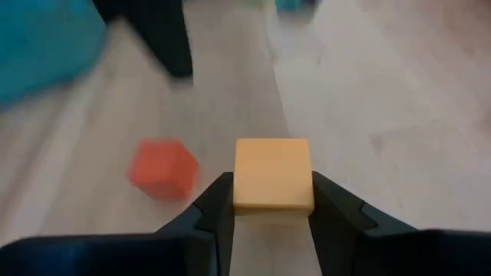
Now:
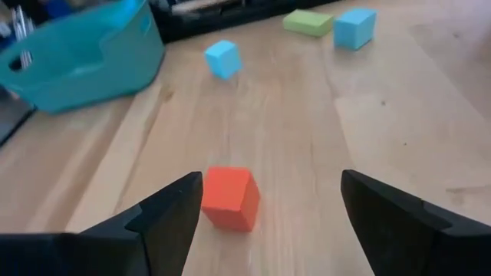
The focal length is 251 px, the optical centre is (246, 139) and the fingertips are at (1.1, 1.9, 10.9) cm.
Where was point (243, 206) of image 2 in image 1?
[174, 176]
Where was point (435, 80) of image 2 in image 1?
[368, 34]
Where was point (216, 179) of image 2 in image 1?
[148, 154]
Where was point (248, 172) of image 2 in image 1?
[179, 144]
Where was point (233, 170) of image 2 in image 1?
[164, 145]
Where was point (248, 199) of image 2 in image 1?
[179, 169]
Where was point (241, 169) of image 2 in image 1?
[172, 143]
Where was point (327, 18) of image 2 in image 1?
out of view
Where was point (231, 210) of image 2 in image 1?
[163, 180]
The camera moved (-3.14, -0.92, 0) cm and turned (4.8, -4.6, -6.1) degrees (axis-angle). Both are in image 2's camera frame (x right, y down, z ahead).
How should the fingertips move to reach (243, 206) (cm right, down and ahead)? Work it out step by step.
In image 1: (174, 176)
Lens distortion: small
Without the rotation = (174, 176) rotated by (-4.8, 4.6, 6.1) degrees = (190, 190)
Parallax in x = 190 - 243 = -53 px
Pixels from centre = 190 - 246 = -56 px
Depth = (focal length * move right - pixels from centre * move ahead) / parallax = (251 * (-3.14) - (-56) * 0) / (-53) = (-788.14 - 0) / (-53) = -788.14 / (-53) = 14.9 cm
Right of the camera = (x - centre x) * depth / focal length = (243 - 246) * 14.9 / 251 = -0.2 cm
Down from the camera = (y - centre y) * depth / focal length = (206 - 139) * 14.9 / 251 = 4.0 cm
Offset = (right, down, depth) - fingertips = (-0.2, 4.0, 14.9) - (1.1, 1.9, 10.9) = (-1.3, 2.1, 4.0) cm
Would the fingertips close on that exact spot? no
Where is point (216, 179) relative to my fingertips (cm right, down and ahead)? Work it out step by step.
In image 1: (148, 154)
Lens distortion: small
Without the rotation = (148, 154) rotated by (-4.8, 4.6, 6.1) degrees = (168, 165)
Parallax in x = 168 - 216 = -48 px
Pixels from centre = 168 - 246 = -78 px
Depth = (focal length * move right - pixels from centre * move ahead) / parallax = (251 * (-3.14) - (-78) * 0) / (-48) = (-788.14 - 0) / (-48) = -788.14 / (-48) = 16.4 cm
Right of the camera = (x - centre x) * depth / focal length = (216 - 246) * 16.4 / 251 = -2.0 cm
Down from the camera = (y - centre y) * depth / focal length = (179 - 139) * 16.4 / 251 = 2.6 cm
Offset = (right, down, depth) - fingertips = (-2.0, 2.6, 16.4) - (1.1, 1.9, 10.9) = (-3.1, 0.7, 5.5) cm
Would the fingertips close on that exact spot? no
